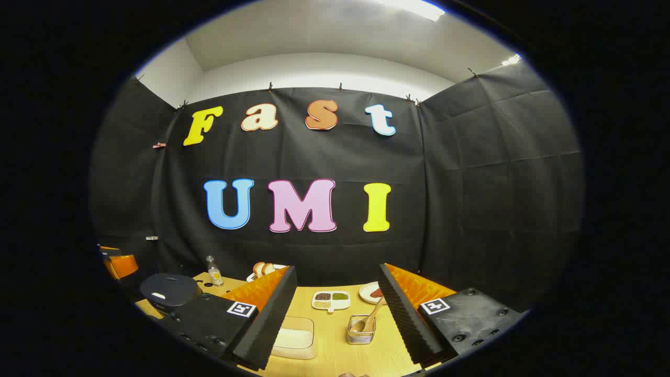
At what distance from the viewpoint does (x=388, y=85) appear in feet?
4.04

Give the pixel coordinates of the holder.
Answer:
(361,330)

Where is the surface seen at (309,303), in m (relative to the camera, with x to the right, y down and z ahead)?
(-0.112, 0.531, 0.556)

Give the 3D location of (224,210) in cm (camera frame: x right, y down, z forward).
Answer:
(-61.7, 10.9, 77.8)

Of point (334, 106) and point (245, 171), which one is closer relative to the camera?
point (245, 171)

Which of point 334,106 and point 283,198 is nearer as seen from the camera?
point 283,198

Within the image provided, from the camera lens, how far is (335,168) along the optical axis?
93.2cm

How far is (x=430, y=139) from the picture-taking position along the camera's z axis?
40.88 inches

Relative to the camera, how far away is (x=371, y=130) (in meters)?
1.03

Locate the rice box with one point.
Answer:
(292, 334)

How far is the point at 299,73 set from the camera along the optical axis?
1.05 meters

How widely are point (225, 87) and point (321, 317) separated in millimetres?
1671

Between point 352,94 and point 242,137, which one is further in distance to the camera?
point 352,94

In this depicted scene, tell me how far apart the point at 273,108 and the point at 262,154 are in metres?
0.38

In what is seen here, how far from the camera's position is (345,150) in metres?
0.96

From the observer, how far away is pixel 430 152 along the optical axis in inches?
40.57

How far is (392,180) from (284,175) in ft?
2.08

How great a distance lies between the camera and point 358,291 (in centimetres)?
64.9

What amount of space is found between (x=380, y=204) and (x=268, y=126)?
863 millimetres
